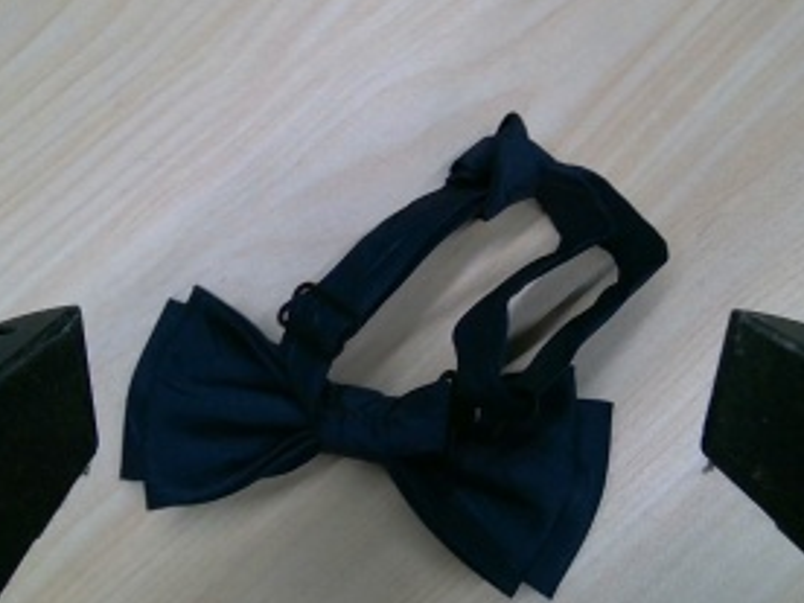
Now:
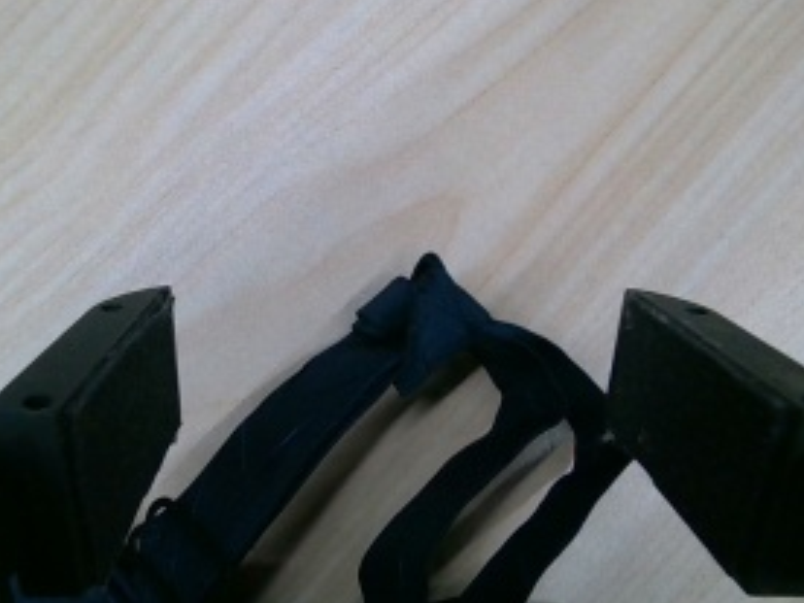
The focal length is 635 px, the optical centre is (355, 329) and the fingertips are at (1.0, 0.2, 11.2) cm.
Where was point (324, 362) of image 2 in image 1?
[423, 201]
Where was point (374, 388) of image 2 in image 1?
[464, 213]
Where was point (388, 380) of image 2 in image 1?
[474, 207]
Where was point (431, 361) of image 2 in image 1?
[511, 193]
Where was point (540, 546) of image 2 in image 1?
[586, 326]
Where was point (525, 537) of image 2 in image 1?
[577, 325]
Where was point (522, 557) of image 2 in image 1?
[574, 335]
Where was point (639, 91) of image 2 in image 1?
[675, 13]
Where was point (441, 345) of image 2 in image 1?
[518, 180]
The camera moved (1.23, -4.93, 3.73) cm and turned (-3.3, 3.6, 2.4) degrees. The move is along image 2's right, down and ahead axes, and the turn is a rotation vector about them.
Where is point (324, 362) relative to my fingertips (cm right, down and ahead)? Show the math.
In image 1: (423, 201)
Lens distortion: small
Corrected for the turn = (423, 201) rotated by (3.3, -3.6, -2.4) degrees = (377, 161)
Shift in y = 161 - 362 = -201 px
Pixels from centre = 161 - 329 = -168 px
Depth = (focal length * move down - pixels from centre * move ahead) / shift = (635 * (-4.93) - (-168) * 3.73) / (-201) = (-3130.55 - (-626.64)) / (-201) = -2503.91 / (-201) = 12.5 cm
Right of the camera = (x - centre x) * depth / focal length = (324 - 355) * 12.5 / 635 = -0.6 cm
Down from the camera = (y - centre y) * depth / focal length = (362 - 329) * 12.5 / 635 = 0.6 cm
Offset = (right, down, depth) - fingertips = (-0.6, 0.6, 12.5) - (1.0, 0.2, 11.2) = (-1.6, 0.4, 1.3) cm
Is that point where the fingertips would close? maybe
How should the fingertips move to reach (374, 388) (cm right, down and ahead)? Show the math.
In image 1: (464, 213)
Lens distortion: small
Corrected for the turn = (464, 213) rotated by (3.3, -3.6, -2.4) degrees = (419, 172)
Shift in y = 172 - 388 = -216 px
Pixels from centre = 172 - 329 = -157 px
Depth = (focal length * move down - pixels from centre * move ahead) / shift = (635 * (-4.93) - (-157) * 3.73) / (-216) = (-3130.55 - (-585.61)) / (-216) = -2544.94 / (-216) = 11.8 cm
Right of the camera = (x - centre x) * depth / focal length = (374 - 355) * 11.8 / 635 = 0.4 cm
Down from the camera = (y - centre y) * depth / focal length = (388 - 329) * 11.8 / 635 = 1.1 cm
Offset = (right, down, depth) - fingertips = (0.4, 1.1, 11.8) - (1.0, 0.2, 11.2) = (-0.6, 0.9, 0.6) cm
Is that point where the fingertips would close? maybe
